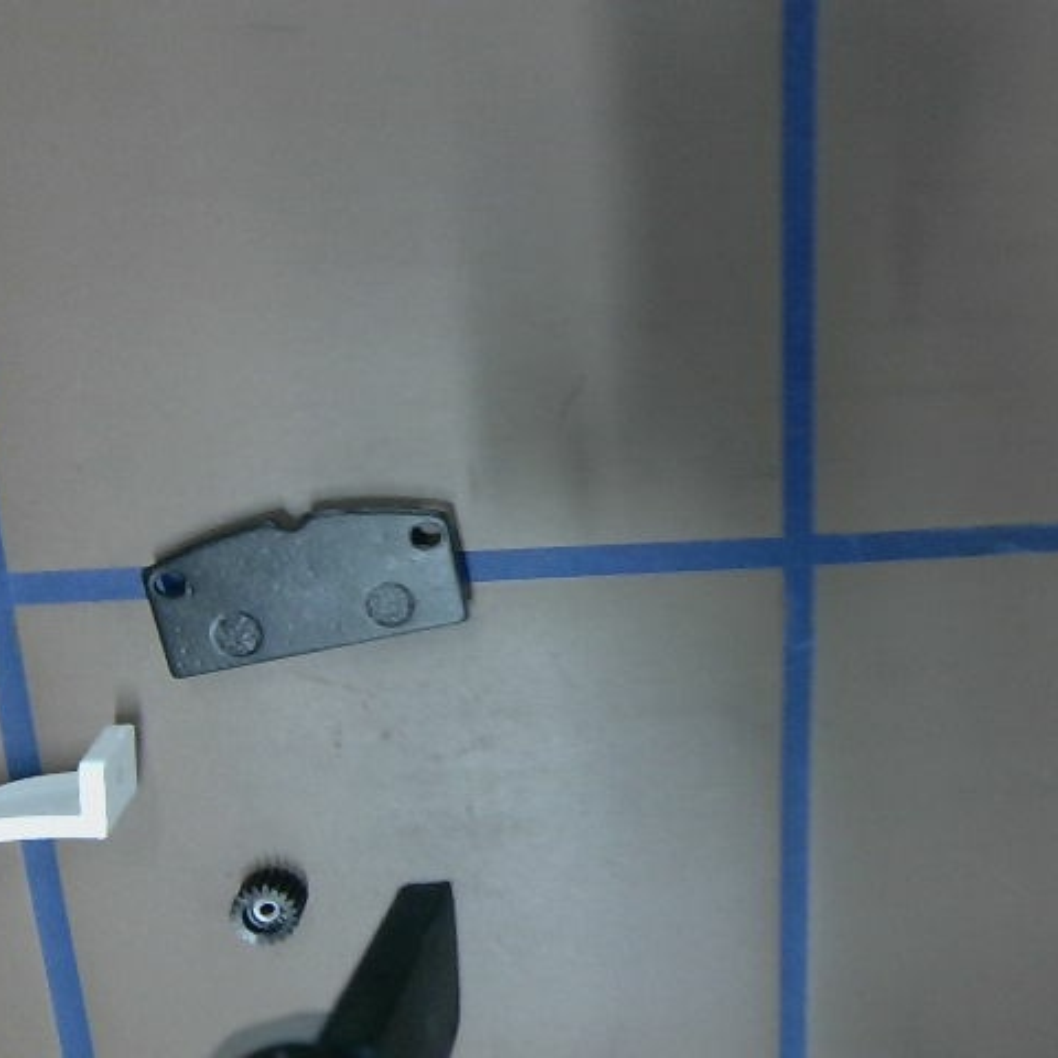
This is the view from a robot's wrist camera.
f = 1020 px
How wide does the hand have to open to take the small black toothed bearing gear @ column 267, row 904? Answer in a sentence.
Answer:
The width across the small black toothed bearing gear @ column 267, row 904 works out to 21 mm.
